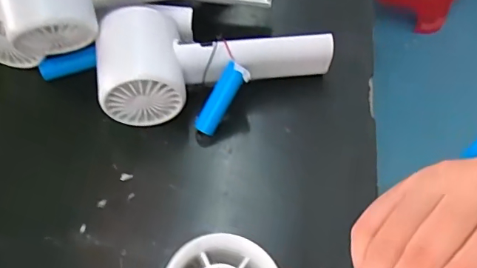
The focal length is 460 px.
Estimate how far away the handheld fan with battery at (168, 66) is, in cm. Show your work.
Edge pixels: (96, 63), (331, 63)
True size ≈ 15.7 cm
Size in the image = 331 - 96 = 235 px
Distance = focal length · true size / size in the image = 460 · 15.7 / 235 = 30.7 cm
